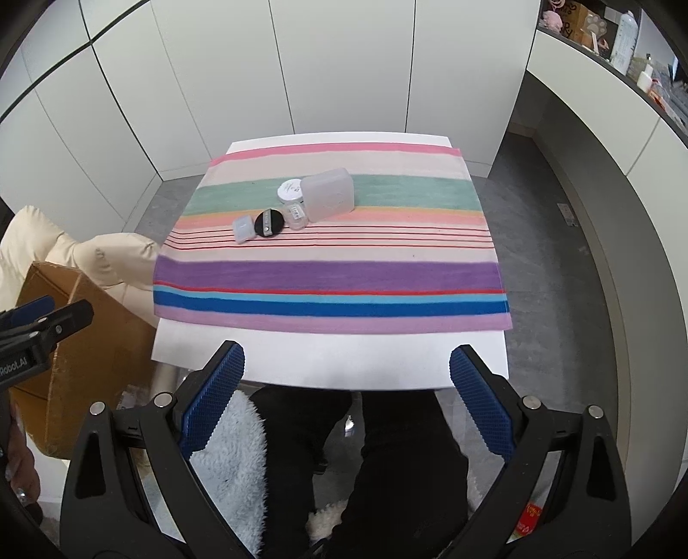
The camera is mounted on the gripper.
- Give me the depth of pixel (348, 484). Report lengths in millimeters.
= 610
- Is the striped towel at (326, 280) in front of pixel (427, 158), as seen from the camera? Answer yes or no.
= yes
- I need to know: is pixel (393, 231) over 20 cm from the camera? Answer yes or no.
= yes
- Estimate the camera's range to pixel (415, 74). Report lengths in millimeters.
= 702
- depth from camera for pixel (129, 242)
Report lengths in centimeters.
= 38.8
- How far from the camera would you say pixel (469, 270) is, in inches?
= 15.0
